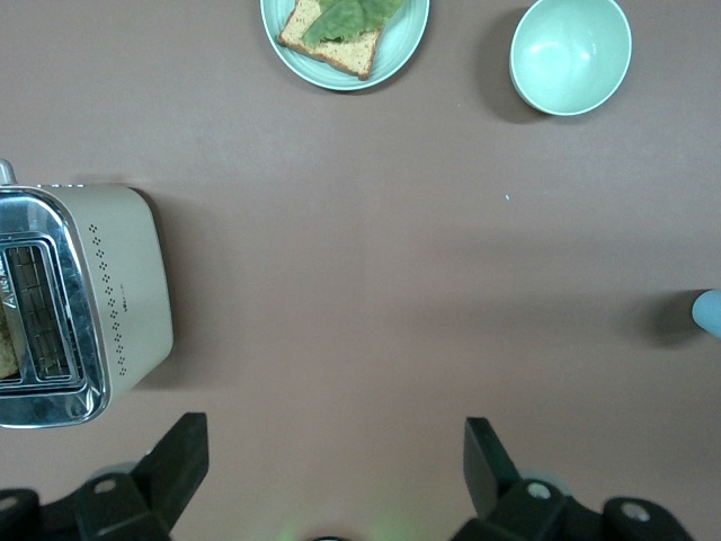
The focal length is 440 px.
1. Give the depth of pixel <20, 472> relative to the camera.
~0.674 meters
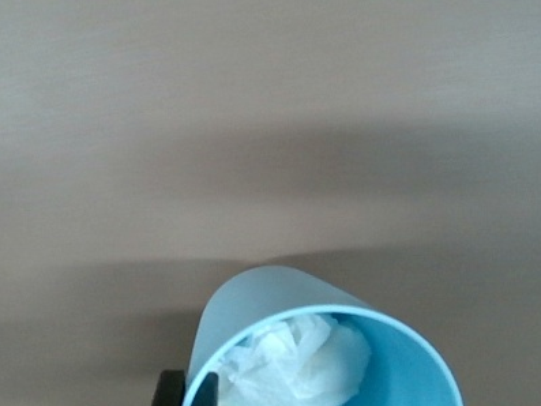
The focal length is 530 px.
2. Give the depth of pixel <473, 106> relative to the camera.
~0.229 meters
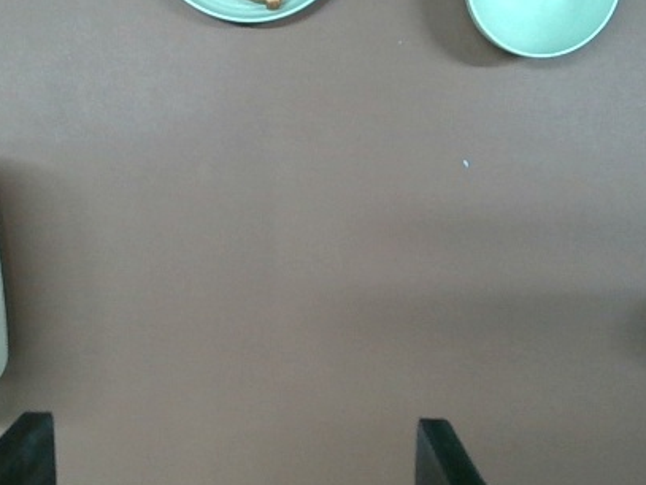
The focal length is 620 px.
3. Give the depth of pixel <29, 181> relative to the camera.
~0.585 meters
